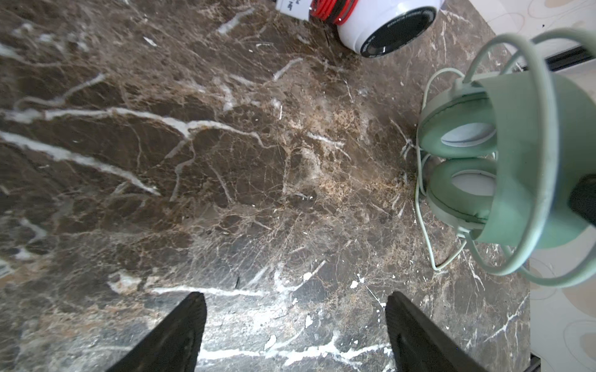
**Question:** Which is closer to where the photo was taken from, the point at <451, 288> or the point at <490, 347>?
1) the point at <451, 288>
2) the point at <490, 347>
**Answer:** 1)

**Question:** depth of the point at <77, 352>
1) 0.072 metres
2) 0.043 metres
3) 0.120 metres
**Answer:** 3)

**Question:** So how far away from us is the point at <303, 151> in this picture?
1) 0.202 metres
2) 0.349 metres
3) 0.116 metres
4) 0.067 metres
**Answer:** 1)

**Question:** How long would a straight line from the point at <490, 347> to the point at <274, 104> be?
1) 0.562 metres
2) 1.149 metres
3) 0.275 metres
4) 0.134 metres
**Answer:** 1)

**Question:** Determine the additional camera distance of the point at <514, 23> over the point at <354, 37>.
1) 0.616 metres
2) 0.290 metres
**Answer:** 2)

